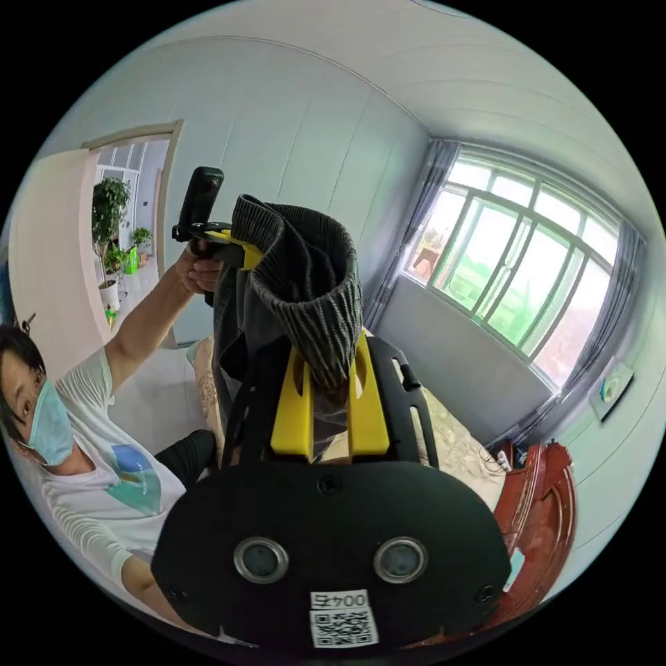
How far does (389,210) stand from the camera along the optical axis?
2.594m

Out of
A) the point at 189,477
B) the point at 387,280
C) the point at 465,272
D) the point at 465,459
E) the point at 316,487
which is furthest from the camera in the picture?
the point at 387,280

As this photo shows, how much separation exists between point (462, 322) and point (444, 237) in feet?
4.424

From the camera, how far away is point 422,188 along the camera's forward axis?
92.92 inches

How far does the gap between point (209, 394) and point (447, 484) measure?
1644mm

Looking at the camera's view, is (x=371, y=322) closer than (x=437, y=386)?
No

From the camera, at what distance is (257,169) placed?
151.6 cm

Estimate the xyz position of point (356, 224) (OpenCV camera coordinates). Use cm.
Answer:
(31.2, -164.4, 252.7)

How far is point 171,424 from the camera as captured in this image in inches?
59.34

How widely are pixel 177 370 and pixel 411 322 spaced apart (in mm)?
3487

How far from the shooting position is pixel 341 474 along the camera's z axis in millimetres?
48

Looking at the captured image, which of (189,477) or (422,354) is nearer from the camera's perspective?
(189,477)

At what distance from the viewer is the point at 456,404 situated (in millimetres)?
2387

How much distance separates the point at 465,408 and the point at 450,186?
331.6 cm

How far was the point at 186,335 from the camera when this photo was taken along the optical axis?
7.399 ft

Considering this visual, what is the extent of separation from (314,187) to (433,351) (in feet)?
9.001

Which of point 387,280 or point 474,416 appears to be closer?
point 474,416

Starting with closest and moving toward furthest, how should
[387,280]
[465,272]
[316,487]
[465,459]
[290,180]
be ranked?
1. [316,487]
2. [465,459]
3. [290,180]
4. [465,272]
5. [387,280]

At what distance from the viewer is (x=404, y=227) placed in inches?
110.15

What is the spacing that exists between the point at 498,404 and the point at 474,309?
1.312 metres

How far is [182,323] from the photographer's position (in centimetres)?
212.1

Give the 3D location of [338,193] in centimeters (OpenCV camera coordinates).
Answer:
(5.5, -186.6, 211.8)

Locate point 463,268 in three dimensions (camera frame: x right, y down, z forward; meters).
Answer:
(1.892, -1.018, 2.382)
